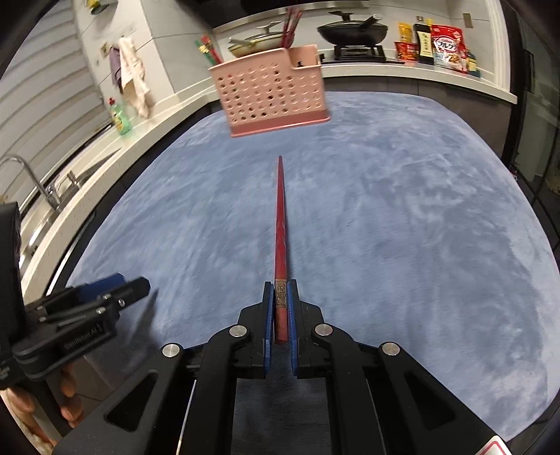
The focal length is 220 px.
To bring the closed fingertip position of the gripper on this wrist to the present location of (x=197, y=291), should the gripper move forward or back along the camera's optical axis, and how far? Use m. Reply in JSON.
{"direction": "forward", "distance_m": 0.038}

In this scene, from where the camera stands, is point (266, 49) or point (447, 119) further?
point (266, 49)

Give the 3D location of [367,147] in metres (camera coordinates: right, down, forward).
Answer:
(0.113, -0.116, 0.254)

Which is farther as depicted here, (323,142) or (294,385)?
(323,142)

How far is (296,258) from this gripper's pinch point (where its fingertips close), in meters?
0.05

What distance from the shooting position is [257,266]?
6.75 inches

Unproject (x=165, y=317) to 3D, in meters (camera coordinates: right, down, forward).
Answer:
(-0.099, 0.070, 0.156)

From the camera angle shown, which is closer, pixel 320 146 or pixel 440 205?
pixel 440 205

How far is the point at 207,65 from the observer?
851 mm

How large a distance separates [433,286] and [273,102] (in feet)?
1.12

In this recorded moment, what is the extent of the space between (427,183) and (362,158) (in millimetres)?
86

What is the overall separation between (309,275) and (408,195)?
0.13 m

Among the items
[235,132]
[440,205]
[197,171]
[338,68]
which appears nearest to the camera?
[440,205]

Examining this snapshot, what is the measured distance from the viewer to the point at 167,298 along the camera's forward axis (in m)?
0.17

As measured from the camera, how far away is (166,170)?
0.35 meters

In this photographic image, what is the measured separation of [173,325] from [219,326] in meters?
0.04

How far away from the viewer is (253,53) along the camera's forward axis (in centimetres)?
68.4

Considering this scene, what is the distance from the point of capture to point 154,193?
0.30m

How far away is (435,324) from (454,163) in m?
0.21

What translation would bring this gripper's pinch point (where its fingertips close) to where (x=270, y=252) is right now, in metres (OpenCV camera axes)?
(-0.011, -0.022, 0.049)

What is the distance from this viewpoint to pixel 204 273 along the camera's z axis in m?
0.18

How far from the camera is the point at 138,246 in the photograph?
22.6cm

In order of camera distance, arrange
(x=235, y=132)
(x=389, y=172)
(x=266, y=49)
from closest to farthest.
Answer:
(x=389, y=172) → (x=235, y=132) → (x=266, y=49)

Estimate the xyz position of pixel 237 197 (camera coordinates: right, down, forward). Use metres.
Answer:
(-0.050, -0.043, 0.238)

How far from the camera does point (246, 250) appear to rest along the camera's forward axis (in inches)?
7.28

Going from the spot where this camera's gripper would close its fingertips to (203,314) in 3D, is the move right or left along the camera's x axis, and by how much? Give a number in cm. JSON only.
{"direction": "left", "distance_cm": 6.2}

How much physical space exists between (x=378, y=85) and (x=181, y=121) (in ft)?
2.21
